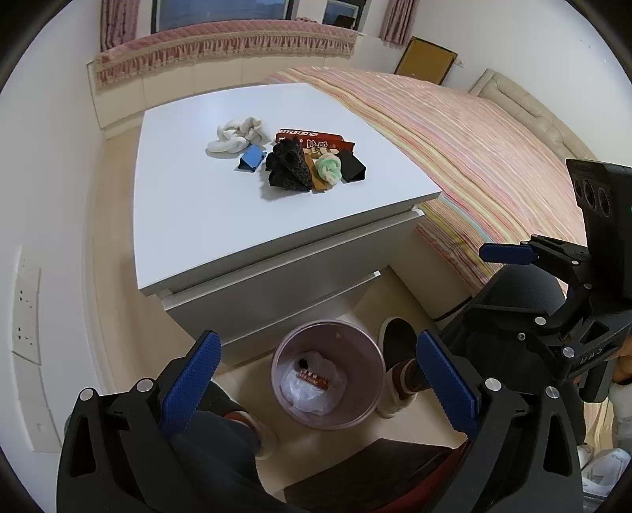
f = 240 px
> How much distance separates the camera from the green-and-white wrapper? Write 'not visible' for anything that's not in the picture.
228 millimeters
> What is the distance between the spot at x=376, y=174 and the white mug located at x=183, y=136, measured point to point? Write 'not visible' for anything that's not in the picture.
not visible
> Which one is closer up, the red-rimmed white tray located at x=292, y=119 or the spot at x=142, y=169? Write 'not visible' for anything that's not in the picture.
not visible
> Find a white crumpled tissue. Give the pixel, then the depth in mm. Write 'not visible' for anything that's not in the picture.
x=236, y=136, 226 millimeters
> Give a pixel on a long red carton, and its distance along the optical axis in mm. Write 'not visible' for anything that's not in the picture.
x=312, y=140, 258 millimeters
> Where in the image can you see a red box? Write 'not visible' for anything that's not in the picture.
x=314, y=378
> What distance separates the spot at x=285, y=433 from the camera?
486 millimeters
